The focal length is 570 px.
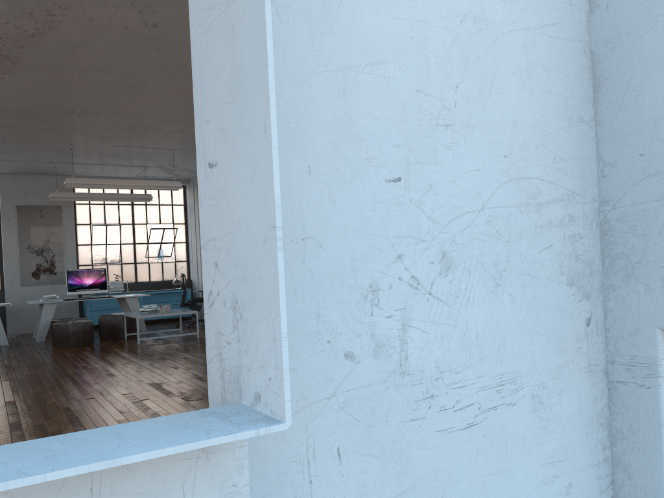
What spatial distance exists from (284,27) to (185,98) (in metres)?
6.29

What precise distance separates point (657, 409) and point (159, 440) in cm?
155

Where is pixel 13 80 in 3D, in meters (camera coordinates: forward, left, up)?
(6.17, 3.41, 1.98)

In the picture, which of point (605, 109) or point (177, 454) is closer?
point (177, 454)

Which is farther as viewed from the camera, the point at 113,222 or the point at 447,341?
the point at 113,222

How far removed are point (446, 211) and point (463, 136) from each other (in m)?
0.22

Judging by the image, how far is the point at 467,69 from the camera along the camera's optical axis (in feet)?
5.21

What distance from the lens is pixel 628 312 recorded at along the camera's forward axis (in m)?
1.81

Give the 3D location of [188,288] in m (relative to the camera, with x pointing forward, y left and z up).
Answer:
(13.17, 3.29, -0.53)

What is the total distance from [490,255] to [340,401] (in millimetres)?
613

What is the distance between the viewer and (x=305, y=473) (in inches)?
51.0

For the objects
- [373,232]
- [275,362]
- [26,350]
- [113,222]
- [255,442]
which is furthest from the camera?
[113,222]

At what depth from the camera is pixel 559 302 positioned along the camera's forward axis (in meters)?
1.77

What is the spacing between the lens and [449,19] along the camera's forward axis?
5.11 ft

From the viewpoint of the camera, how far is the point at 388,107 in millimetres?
1441

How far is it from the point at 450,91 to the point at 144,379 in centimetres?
534

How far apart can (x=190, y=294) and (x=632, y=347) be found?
12.1 meters

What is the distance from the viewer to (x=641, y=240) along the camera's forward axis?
177 cm

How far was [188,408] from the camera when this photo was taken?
4.69 metres

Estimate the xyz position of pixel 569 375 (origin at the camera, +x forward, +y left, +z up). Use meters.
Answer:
(1.78, -0.74, -0.34)

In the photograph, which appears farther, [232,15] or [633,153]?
[633,153]

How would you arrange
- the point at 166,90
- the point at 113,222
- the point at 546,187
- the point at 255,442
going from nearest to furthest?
the point at 255,442 → the point at 546,187 → the point at 166,90 → the point at 113,222

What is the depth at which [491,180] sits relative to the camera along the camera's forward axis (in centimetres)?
163
